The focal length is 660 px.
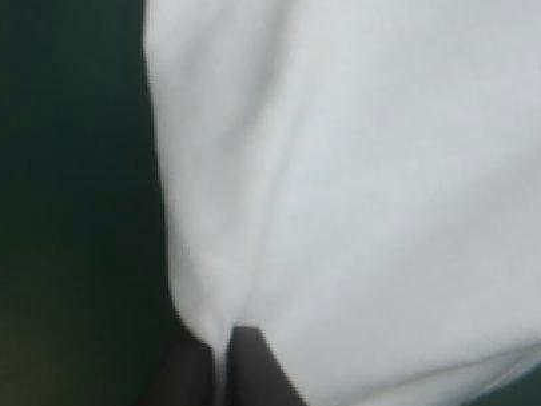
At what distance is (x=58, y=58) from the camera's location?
8.77 inches

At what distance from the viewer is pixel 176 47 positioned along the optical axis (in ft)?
0.72

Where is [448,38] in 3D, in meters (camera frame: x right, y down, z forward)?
(0.058, -0.054, 0.222)

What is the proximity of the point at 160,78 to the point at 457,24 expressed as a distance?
0.10 metres

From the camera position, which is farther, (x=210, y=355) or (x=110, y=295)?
(x=110, y=295)

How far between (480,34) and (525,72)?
0.062 ft

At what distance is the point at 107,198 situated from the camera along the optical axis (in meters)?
0.22

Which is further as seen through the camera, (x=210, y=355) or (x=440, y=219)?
(x=440, y=219)

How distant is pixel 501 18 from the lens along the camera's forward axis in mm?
223

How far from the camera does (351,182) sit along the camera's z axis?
8.20 inches

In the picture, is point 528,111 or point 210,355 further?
point 528,111

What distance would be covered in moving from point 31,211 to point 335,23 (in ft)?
0.39

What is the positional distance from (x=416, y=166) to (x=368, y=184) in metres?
0.02

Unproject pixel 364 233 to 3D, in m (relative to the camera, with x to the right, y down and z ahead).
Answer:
(0.028, 0.009, 0.204)

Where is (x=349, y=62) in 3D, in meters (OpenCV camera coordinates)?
(0.025, -0.046, 0.217)

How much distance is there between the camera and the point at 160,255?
0.22m

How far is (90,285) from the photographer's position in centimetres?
22.2

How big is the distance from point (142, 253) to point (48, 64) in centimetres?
7.3

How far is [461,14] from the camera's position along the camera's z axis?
0.22 m

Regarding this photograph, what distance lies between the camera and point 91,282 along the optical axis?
0.727ft

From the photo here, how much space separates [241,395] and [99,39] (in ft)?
0.54
